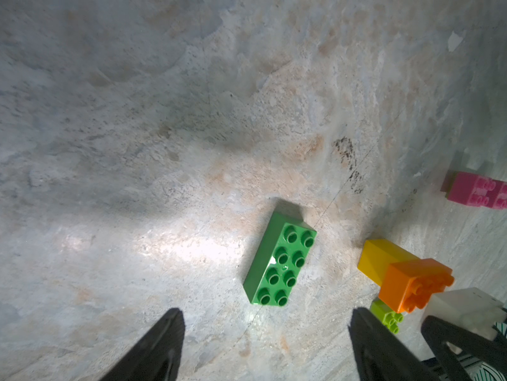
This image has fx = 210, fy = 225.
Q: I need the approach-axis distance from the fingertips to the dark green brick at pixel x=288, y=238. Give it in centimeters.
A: 6.1
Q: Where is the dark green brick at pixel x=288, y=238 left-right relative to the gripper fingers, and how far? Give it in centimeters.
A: right: 1.5
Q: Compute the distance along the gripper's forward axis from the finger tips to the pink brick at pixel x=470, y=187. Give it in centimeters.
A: 14.2
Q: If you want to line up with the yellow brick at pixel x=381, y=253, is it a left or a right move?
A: right
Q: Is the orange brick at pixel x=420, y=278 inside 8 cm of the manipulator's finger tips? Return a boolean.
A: False
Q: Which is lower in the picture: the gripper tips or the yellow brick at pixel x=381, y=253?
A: The gripper tips
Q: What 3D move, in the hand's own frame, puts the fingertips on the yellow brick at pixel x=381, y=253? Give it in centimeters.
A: right: 11.0 / down: 5.1 / forward: 9.7
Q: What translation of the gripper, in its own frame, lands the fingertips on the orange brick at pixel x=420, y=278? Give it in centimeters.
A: right: 12.2 / down: 4.5 / forward: 6.2
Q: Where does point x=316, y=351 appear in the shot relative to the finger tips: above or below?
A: Below
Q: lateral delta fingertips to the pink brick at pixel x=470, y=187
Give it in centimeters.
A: right: 21.5
